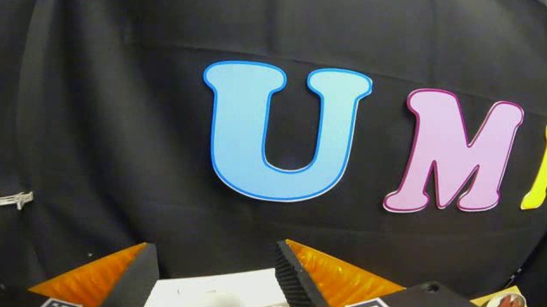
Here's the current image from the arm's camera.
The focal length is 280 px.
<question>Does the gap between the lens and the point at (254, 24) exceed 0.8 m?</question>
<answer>No.</answer>
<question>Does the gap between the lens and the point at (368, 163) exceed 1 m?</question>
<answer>No.</answer>
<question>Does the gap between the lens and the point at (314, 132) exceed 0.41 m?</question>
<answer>Yes.</answer>
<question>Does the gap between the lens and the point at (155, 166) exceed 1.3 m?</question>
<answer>No.</answer>
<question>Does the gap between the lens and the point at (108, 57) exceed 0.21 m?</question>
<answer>Yes.</answer>
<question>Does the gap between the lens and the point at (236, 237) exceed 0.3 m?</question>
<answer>Yes.</answer>
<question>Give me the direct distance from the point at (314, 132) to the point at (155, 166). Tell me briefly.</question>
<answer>Best guess: 0.342 m.</answer>
